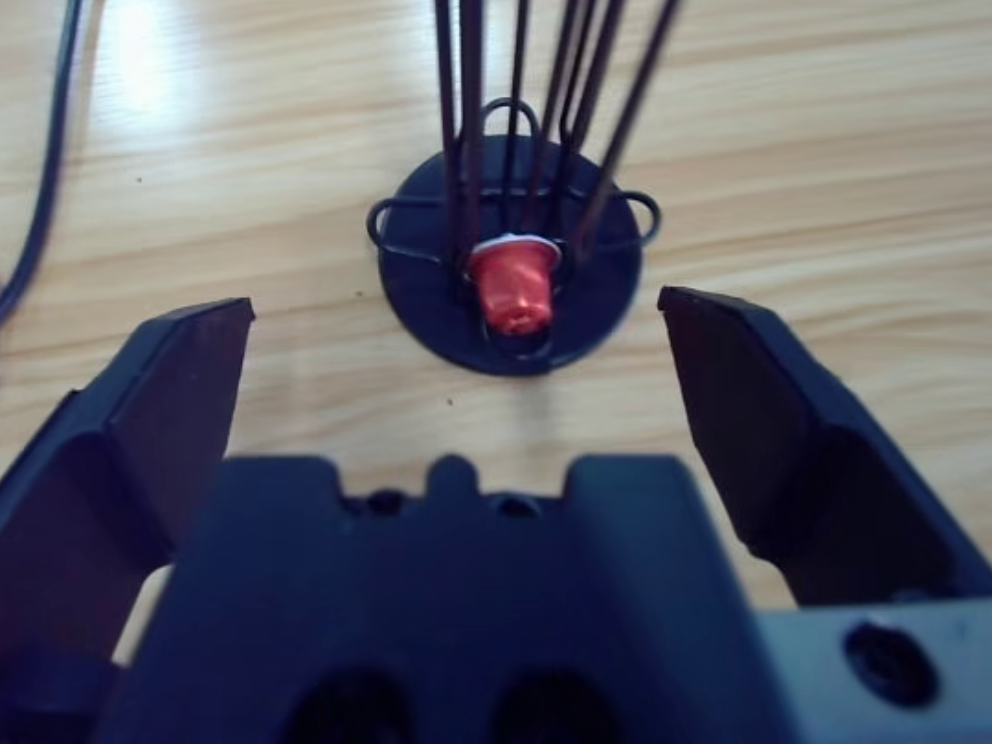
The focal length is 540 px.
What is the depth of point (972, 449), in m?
0.20
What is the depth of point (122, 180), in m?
0.25
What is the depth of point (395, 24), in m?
0.28
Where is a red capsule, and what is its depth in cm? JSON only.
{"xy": [509, 281], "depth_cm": 18.6}
